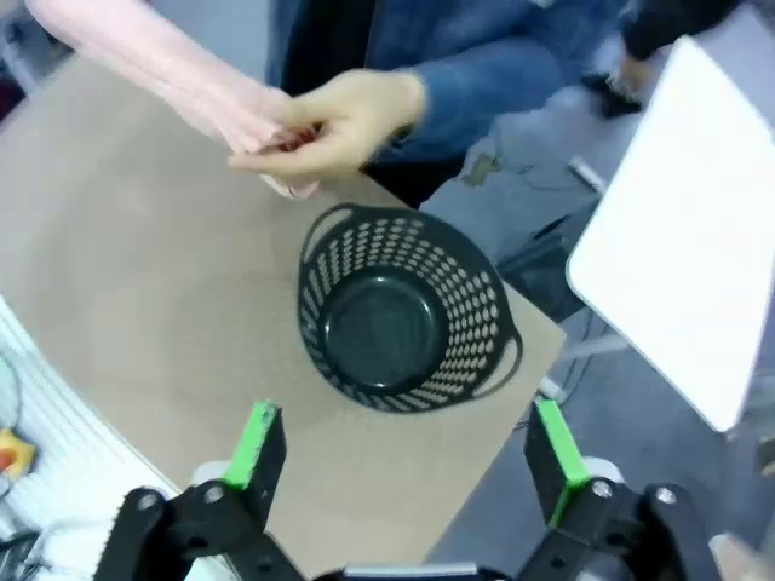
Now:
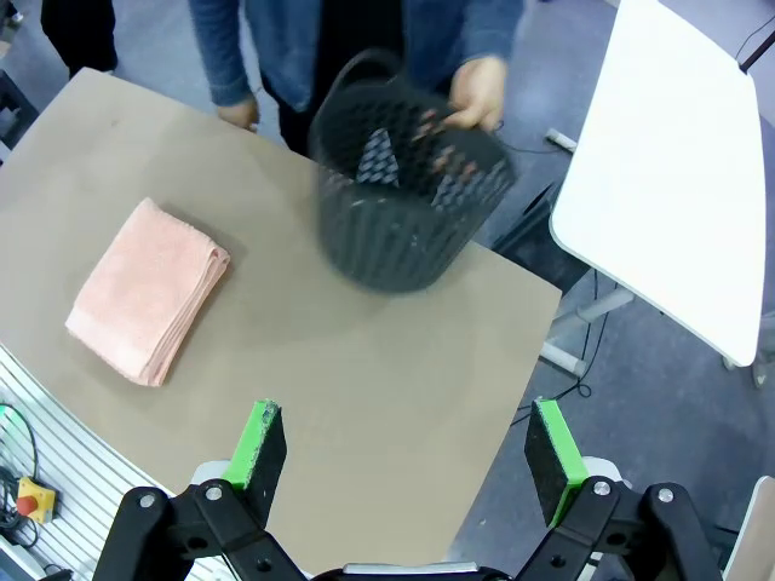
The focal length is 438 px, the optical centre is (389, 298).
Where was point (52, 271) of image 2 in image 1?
[65, 228]
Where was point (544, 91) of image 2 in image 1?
[574, 118]
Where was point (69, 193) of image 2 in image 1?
[93, 148]
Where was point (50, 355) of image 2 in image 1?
[51, 314]
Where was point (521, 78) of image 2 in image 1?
[554, 100]
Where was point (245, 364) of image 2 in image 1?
[251, 358]
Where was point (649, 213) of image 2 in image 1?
[661, 272]
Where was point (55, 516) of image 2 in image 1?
[31, 471]
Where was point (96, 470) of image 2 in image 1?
[80, 432]
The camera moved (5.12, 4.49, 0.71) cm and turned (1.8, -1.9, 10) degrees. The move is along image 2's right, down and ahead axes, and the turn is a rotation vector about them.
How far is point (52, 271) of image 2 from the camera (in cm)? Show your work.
Match in image 1: (65, 228)
Lens distortion: too large to triangulate
Depth by eye ≈ 64.5 cm
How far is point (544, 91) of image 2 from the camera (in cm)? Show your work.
Match in image 1: (574, 118)
Lens distortion: too large to triangulate
Depth by eye ≈ 204.8 cm
